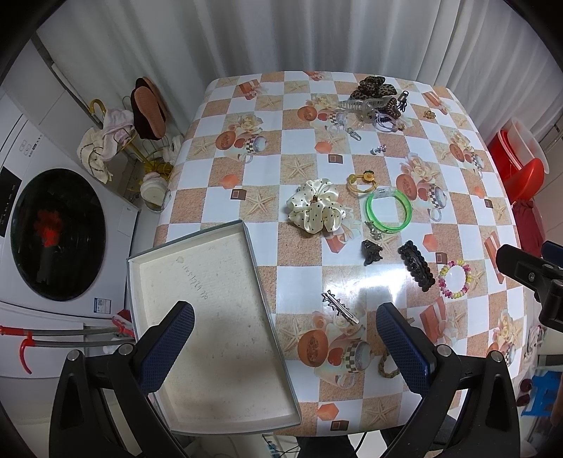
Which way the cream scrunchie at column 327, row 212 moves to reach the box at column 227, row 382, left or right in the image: left.
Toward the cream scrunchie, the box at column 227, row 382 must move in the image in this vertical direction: up.
